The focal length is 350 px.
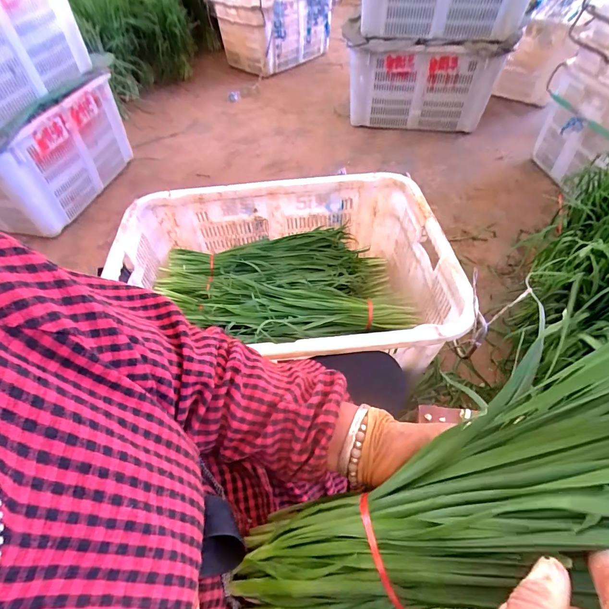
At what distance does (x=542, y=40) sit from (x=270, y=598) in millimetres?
2421

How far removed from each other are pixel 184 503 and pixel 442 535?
171mm

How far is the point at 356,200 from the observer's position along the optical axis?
2.964ft

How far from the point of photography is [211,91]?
7.512ft

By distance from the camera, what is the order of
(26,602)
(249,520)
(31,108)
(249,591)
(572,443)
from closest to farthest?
(26,602) < (572,443) < (249,591) < (249,520) < (31,108)

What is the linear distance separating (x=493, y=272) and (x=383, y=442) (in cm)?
104.9

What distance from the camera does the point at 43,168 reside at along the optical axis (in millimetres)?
1225

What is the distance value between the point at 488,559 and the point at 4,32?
164.3cm

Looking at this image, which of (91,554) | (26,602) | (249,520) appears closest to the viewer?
(26,602)

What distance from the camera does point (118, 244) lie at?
0.76 meters

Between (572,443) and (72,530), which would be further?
(572,443)

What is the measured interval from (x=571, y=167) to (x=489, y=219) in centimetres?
44.2

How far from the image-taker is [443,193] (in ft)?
4.65

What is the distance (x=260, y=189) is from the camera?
33.61 inches

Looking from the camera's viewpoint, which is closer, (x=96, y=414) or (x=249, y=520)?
(x=96, y=414)

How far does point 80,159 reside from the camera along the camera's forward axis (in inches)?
54.37

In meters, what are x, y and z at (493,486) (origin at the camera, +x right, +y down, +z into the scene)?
(0.126, 0.121, 0.231)

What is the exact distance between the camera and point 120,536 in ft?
0.61

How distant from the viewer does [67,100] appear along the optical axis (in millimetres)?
1269

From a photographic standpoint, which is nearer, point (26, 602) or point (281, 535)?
point (26, 602)

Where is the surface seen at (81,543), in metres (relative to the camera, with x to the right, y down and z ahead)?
(-0.110, 0.118, 0.171)

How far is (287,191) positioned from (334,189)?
0.12 meters

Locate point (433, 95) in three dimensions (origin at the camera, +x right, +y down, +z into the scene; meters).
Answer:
(0.586, -0.948, 1.578)
